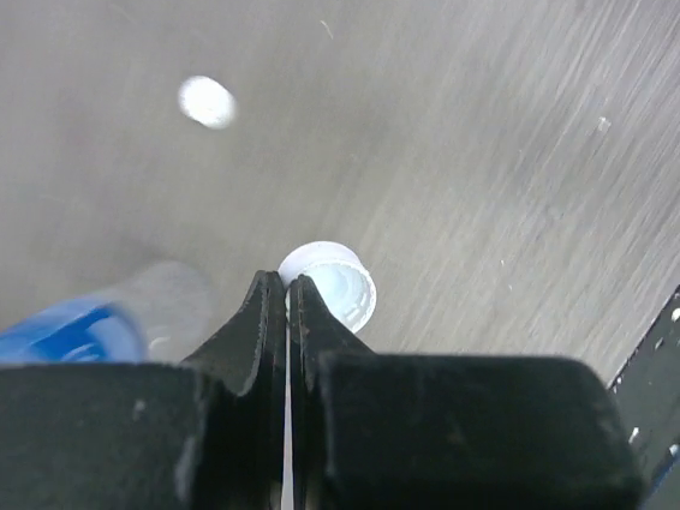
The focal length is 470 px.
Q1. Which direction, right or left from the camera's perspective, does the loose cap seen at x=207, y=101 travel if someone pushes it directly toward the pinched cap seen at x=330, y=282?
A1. Right.

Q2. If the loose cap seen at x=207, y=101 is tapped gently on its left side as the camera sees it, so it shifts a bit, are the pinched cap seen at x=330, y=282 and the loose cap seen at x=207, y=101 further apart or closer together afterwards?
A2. Closer together.

